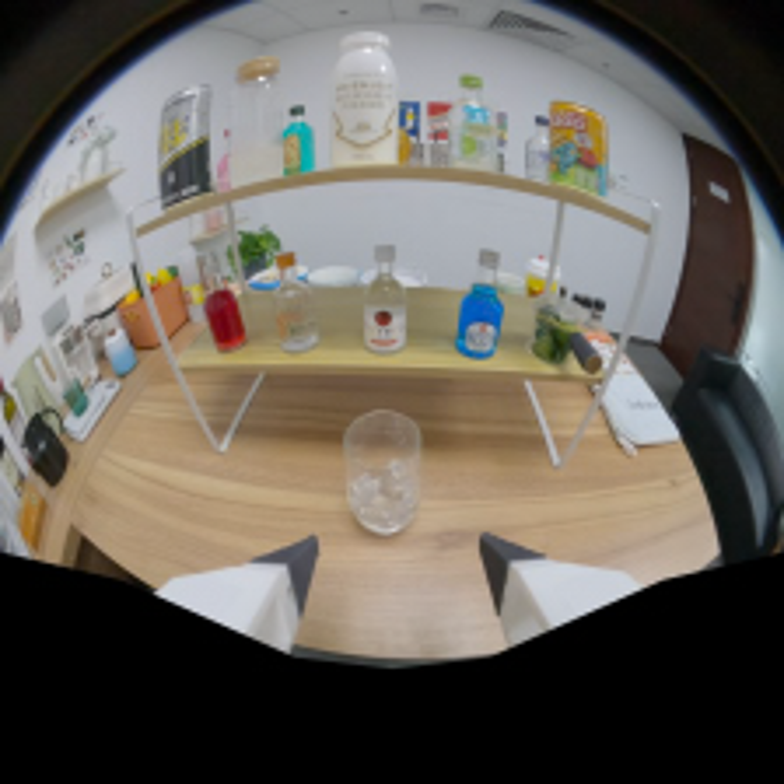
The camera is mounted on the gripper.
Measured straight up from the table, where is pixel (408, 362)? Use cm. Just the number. 15.9
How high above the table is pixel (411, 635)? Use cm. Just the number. 0.0
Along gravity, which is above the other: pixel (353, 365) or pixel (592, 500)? pixel (353, 365)
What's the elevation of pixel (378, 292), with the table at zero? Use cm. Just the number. 22.1
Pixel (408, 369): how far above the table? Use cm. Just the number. 15.7
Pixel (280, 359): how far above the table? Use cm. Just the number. 15.9
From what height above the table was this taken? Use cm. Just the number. 31.7
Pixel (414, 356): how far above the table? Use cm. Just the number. 16.0
